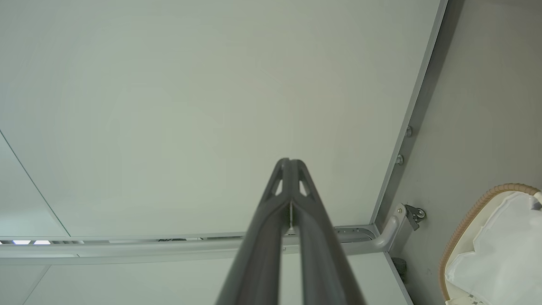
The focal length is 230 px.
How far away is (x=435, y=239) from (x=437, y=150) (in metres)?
0.259

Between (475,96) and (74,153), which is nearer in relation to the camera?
(475,96)

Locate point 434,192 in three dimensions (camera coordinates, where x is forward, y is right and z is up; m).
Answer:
(0.655, 0.479, -0.119)

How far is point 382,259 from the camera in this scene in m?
0.768

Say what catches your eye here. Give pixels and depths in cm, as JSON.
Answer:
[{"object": "basket", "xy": [472, 214], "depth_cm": 37.2}]

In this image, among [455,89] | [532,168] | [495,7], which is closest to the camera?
[532,168]

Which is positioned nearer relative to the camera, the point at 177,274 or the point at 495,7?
the point at 495,7

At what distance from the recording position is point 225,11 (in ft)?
1.682

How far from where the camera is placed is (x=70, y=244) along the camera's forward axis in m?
0.822

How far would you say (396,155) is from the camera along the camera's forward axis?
29.03 inches

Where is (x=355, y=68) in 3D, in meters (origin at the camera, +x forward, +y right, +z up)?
(0.583, 0.219, 0.217)

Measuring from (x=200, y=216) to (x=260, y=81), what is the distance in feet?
1.749

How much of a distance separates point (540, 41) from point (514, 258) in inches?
15.23

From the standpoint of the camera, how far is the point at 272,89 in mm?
611

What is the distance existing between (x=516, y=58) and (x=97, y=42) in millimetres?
896

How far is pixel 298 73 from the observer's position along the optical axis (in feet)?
1.931

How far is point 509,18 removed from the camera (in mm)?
411

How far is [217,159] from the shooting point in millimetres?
722
